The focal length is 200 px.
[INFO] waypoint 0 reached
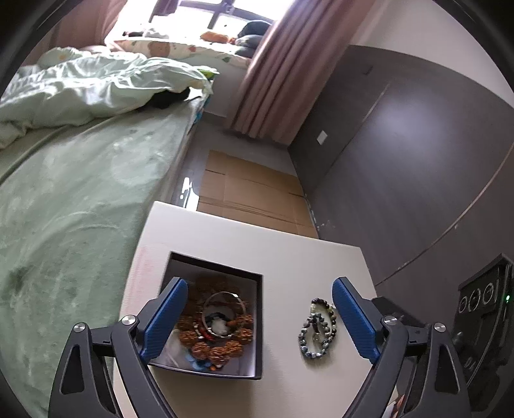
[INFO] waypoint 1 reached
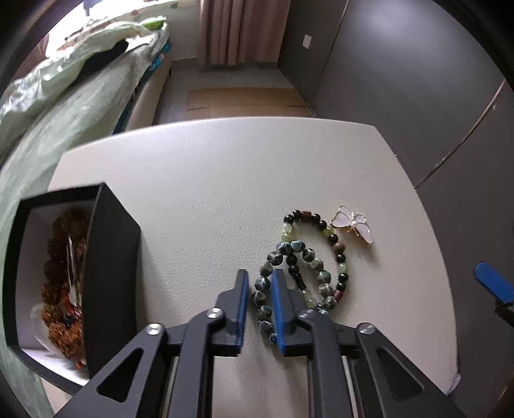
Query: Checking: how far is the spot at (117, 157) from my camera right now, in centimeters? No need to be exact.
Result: 15 cm
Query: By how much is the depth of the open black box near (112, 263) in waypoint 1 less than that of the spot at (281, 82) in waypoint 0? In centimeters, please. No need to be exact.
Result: 106 cm
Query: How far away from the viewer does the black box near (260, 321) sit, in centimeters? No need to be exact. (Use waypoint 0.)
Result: 18 cm
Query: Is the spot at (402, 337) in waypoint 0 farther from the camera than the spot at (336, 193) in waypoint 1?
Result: no
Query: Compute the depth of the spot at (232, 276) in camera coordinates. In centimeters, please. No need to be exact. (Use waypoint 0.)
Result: 21 cm
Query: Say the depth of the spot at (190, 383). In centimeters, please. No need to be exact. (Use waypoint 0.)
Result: 15 cm
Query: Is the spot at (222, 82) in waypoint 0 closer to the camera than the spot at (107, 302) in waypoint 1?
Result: no
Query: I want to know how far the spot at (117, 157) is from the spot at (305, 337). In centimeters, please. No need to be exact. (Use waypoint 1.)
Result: 21 cm
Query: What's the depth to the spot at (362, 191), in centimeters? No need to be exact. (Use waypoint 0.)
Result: 85 cm
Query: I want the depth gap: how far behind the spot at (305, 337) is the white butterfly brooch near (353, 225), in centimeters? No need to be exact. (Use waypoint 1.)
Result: 8 cm
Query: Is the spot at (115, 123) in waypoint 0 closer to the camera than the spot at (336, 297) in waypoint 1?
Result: no
